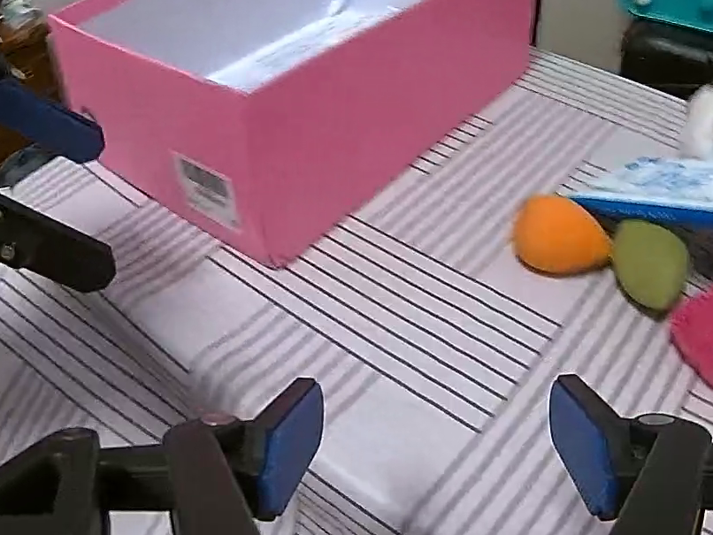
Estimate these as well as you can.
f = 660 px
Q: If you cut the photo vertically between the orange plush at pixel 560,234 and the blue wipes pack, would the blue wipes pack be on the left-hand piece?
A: no
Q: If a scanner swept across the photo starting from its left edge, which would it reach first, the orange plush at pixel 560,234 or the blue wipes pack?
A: the orange plush
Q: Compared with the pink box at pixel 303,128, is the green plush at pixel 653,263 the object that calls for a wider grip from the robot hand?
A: no
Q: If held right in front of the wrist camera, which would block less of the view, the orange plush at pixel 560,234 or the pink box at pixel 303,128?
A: the orange plush
